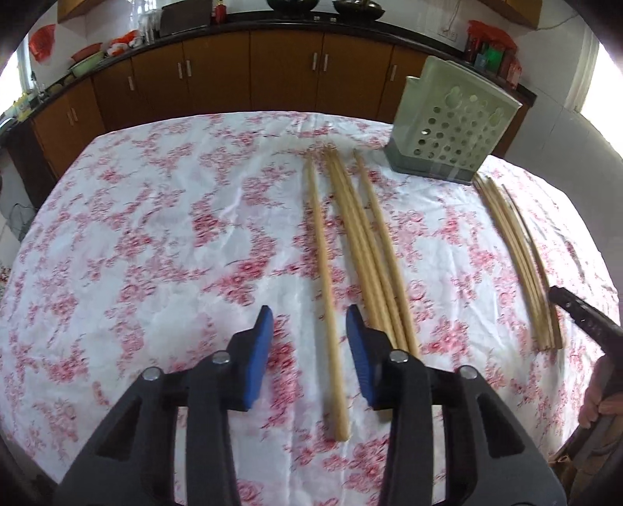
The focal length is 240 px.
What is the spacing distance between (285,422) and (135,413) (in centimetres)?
9.1

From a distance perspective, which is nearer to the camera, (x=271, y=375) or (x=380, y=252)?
(x=271, y=375)

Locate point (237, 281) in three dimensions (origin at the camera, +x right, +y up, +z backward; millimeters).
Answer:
(-51, -19, -161)

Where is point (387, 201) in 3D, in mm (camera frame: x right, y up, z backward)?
(75, 51, -221)

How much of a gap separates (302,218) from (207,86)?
1374 mm

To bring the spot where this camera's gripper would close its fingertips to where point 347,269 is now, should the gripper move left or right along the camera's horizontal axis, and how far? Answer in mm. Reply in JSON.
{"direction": "right", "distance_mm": 27}

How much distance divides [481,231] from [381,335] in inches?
8.41

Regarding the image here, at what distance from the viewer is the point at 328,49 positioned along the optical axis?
89.8cm

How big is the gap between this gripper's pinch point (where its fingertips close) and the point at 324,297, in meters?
0.030

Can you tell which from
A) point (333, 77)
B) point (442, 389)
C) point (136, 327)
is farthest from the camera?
point (333, 77)

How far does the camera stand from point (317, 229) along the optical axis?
0.620 feet

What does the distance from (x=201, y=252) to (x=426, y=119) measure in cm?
24.1

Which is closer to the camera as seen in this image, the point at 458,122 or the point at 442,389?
the point at 442,389

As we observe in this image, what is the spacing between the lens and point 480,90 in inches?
5.79

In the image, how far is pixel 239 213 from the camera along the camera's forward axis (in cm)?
19.4

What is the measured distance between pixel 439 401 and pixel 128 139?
45.5 cm

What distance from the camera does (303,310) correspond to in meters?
0.154

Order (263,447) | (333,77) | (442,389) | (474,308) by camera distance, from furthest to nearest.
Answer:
(333,77) → (474,308) → (263,447) → (442,389)

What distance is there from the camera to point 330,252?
0.594ft

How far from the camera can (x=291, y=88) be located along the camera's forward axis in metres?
1.099

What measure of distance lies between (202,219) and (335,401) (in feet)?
0.559

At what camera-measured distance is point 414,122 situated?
0.200 meters

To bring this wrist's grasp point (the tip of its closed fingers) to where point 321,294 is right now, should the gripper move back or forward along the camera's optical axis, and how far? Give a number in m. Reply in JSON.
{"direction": "forward", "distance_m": 0.031}

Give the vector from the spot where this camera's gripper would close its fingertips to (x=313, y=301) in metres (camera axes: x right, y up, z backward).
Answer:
(0.002, 0.003, -0.027)

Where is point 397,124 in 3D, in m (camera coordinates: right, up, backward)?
(0.102, 0.150, -0.235)

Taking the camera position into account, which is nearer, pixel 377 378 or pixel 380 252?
pixel 377 378

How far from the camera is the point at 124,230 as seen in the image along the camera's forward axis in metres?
0.173
